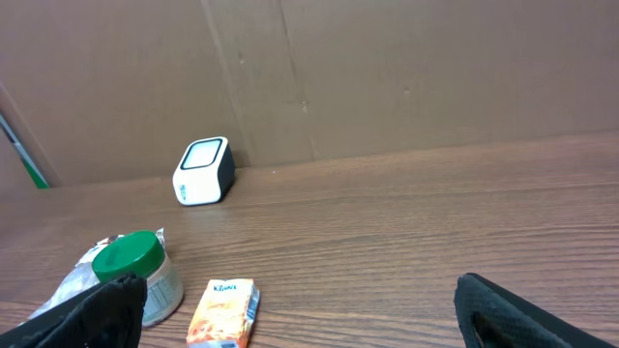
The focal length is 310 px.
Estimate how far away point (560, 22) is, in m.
0.465
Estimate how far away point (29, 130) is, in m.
0.826
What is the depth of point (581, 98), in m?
0.504
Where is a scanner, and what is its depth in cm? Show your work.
Location: (204, 172)
Edges: (173, 176), (234, 166)
Apparent size = √((234 − 173)² + (176 − 166)²) = 62 px
Actual size ≈ 11.7 cm
Distance = focal length × actual size / apparent size = 310 × 11.7 / 62 = 58.5 cm
